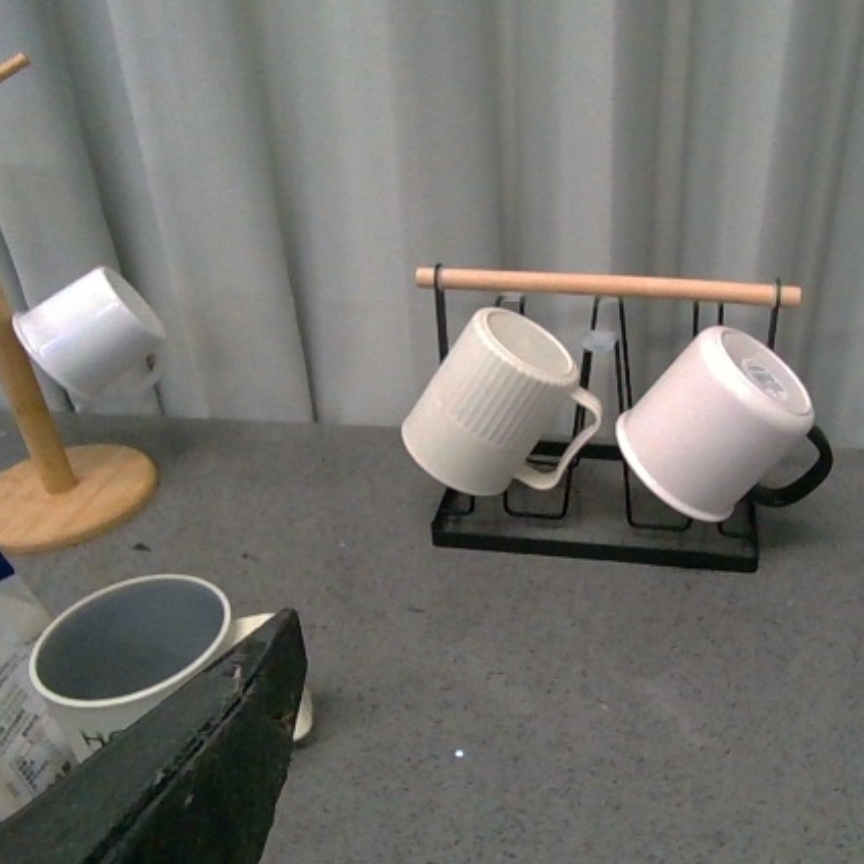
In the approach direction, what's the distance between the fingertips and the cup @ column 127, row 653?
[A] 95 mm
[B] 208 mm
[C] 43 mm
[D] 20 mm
B
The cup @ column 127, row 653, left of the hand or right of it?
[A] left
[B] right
A
